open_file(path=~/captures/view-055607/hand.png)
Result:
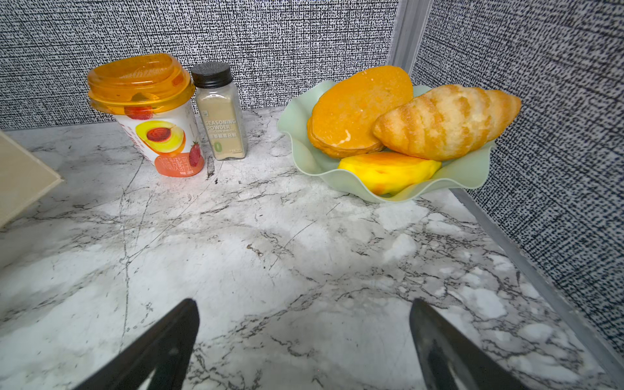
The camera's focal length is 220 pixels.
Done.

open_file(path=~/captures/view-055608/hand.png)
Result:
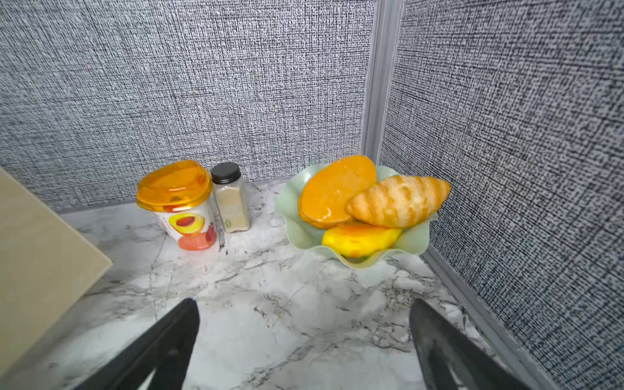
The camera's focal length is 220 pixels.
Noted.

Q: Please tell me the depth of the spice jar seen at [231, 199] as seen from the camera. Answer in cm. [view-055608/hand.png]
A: 34.2 centimeters
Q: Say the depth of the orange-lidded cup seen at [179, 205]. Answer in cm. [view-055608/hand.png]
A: 28.5 centimeters
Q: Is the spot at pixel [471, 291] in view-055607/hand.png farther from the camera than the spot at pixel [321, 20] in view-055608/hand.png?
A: No
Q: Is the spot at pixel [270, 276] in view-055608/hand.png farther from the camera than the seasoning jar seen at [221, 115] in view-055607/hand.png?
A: Yes
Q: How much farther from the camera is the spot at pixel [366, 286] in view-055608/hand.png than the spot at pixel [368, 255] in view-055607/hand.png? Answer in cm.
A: 8.0 centimeters
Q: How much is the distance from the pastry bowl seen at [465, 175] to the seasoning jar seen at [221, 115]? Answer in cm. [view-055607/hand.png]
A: 26.7 centimeters
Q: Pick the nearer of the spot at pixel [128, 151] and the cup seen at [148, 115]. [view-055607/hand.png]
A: The cup seen at [148, 115]
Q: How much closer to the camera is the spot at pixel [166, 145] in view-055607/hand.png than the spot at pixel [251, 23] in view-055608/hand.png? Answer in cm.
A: 11.6 centimeters
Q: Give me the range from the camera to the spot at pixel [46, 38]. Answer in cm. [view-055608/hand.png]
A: 33.4 centimeters
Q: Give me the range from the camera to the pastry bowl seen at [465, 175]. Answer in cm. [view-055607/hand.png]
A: 20.1 centimeters
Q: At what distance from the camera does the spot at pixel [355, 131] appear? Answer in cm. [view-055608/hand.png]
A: 48.5 centimeters
